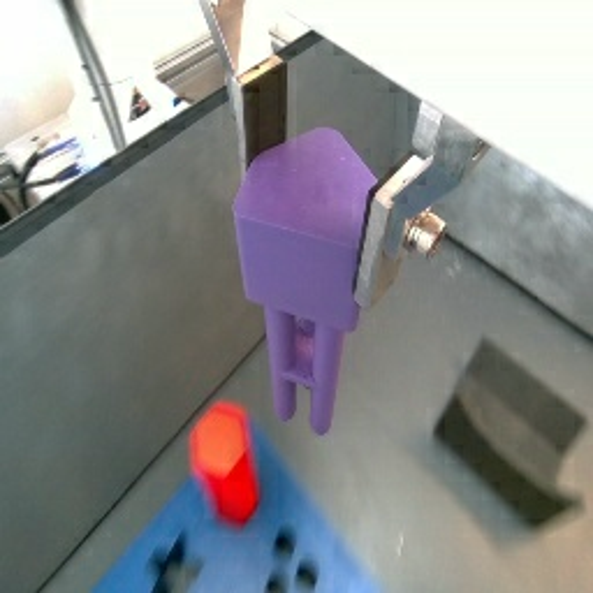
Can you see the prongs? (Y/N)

Y

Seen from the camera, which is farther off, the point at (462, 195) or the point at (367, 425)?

the point at (462, 195)

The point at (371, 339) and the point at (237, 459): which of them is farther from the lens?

the point at (371, 339)

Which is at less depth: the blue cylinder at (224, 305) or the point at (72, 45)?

not in view

